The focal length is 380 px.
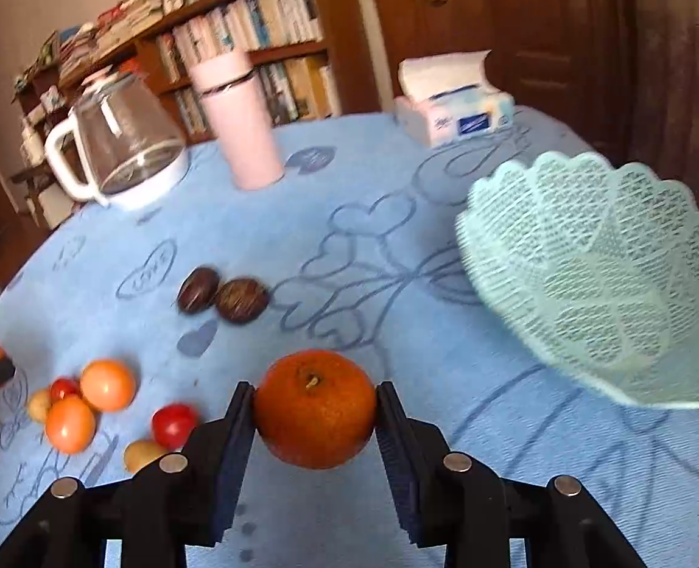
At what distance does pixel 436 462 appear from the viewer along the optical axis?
7.8cm

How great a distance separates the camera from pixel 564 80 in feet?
2.805

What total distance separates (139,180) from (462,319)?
443mm

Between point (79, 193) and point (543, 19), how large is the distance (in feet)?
3.927

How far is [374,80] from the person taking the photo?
3.617 ft

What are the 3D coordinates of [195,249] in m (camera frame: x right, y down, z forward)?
(-0.147, -0.034, 0.338)

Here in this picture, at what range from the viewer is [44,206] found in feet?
7.332

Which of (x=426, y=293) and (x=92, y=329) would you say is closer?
(x=426, y=293)

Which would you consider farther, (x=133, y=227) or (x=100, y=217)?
(x=100, y=217)

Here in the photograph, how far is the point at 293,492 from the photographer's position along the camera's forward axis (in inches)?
6.34

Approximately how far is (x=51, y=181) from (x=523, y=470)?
11.212 feet

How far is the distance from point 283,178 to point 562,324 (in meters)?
0.331

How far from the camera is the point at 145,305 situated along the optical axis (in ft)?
0.956

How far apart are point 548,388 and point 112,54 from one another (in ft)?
5.815

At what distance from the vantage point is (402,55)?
1027 millimetres

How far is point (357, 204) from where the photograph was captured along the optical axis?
0.339 metres

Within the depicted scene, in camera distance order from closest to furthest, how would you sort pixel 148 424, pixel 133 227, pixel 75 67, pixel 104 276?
pixel 148 424 < pixel 104 276 < pixel 133 227 < pixel 75 67

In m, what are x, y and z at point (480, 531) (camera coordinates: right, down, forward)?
(0.025, 0.045, 0.055)

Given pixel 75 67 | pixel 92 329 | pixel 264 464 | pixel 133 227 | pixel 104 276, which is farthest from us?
pixel 75 67

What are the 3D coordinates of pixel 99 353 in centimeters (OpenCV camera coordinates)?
(-20.6, 5.7, 25.7)

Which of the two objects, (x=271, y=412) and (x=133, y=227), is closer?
(x=271, y=412)

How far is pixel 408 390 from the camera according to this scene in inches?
7.70

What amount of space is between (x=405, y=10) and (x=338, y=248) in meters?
1.037
